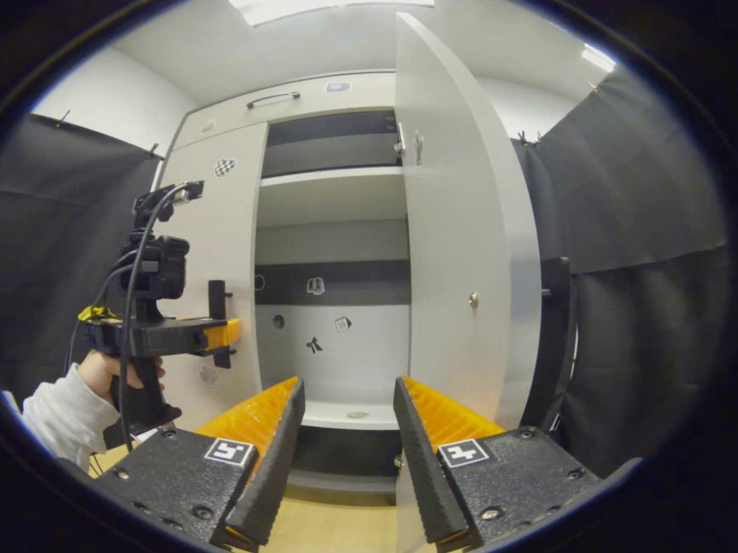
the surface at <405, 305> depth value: 61.2 cm
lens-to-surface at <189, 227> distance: 36.3 cm
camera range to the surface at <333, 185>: 38.7 cm
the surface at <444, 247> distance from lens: 17.3 cm
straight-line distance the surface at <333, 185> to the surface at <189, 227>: 26.8 cm
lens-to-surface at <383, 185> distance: 39.1 cm
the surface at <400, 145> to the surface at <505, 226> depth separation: 25.0 cm
